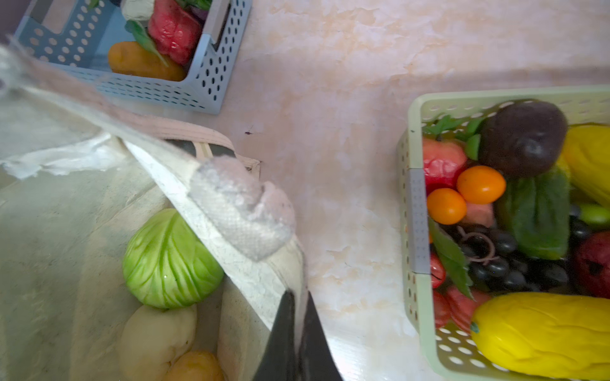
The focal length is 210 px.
Input: What distance separates pixel column 331, row 335 from the camera? (in inches) Round it.
Output: 9 inches
Input: 3 inches: is pixel column 447, row 364 farther than that from the camera? Return a boolean.
Output: True
Input: Depth-wise, which is further back, pixel column 431, row 343 or pixel column 72, row 348?
Output: Pixel column 72, row 348
Input: Quick one: pixel column 485, row 141 or pixel column 375, row 310, which is farther out from the camera?
Output: Pixel column 375, row 310
Input: If I drew a straight line from pixel column 331, row 335 to pixel column 485, row 141, how long would it be? (in inches) Round it.
Output: 9 inches
Input: Find out if pixel column 432, row 171 is farther than 4 inches from the camera
Return a boolean.
Output: True
Input: Straight-line distance, pixel column 375, row 310 to pixel column 431, row 343? (in inches) Round it.
Output: 3 inches
